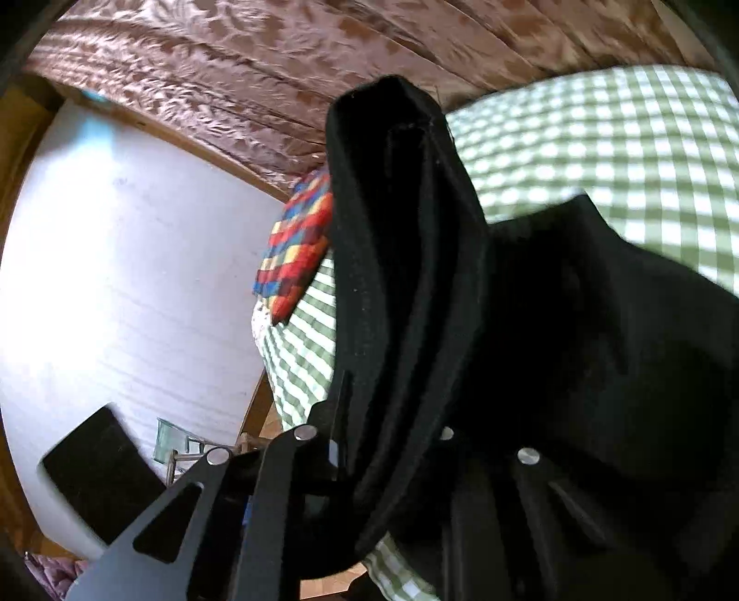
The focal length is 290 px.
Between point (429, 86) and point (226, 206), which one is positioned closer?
point (429, 86)

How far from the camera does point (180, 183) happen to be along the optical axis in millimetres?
1252

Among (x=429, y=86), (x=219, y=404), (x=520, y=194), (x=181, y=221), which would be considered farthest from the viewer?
(x=219, y=404)

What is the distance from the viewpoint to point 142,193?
1.135 meters

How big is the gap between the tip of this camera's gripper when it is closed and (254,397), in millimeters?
1890

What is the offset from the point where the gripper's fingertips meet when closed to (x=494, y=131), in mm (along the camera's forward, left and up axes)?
(131, -146, 244)

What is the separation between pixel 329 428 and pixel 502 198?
233mm

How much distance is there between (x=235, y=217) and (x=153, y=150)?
716 mm

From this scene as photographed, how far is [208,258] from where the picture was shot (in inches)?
56.90

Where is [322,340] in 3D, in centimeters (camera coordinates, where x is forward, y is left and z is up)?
(38.8, 6.4, -4.3)

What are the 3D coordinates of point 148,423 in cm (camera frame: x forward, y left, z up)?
(138.5, 150.8, -77.9)

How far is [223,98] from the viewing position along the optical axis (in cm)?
45.7

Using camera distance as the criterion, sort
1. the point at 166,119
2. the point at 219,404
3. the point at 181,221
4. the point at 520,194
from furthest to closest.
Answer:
the point at 219,404
the point at 181,221
the point at 166,119
the point at 520,194

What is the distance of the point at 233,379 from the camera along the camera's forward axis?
1671 millimetres

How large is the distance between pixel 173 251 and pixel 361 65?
151.5 centimetres

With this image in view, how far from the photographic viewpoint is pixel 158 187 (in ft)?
3.876

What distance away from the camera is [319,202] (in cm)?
50.6

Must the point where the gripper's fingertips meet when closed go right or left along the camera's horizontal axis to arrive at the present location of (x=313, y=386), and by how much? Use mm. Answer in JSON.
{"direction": "left", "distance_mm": 73}

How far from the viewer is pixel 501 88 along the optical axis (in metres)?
0.267

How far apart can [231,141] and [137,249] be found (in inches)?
42.90

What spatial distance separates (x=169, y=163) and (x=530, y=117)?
5.764 feet

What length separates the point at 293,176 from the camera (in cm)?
79.7

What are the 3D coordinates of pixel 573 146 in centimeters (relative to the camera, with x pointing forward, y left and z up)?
(16.7, -17.7, 14.1)

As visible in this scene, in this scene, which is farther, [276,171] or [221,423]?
[221,423]

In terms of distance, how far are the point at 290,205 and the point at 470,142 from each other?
1.830 ft

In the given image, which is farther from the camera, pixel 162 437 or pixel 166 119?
pixel 162 437

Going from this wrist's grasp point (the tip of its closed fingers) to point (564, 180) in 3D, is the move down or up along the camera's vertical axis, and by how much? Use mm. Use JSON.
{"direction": "up", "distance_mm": 139}
